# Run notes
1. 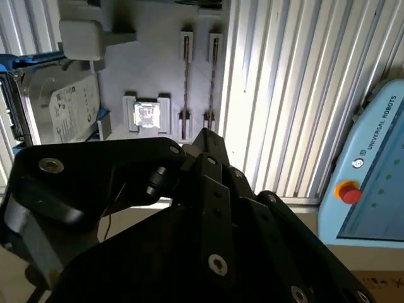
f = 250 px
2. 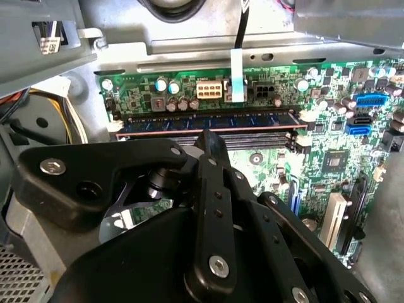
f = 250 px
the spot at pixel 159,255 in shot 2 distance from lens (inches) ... 2.6
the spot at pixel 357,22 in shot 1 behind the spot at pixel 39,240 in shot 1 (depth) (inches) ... 9.9
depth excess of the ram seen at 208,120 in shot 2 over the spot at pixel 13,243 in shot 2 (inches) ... 4.4
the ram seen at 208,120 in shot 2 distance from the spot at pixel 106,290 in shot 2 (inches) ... 5.7
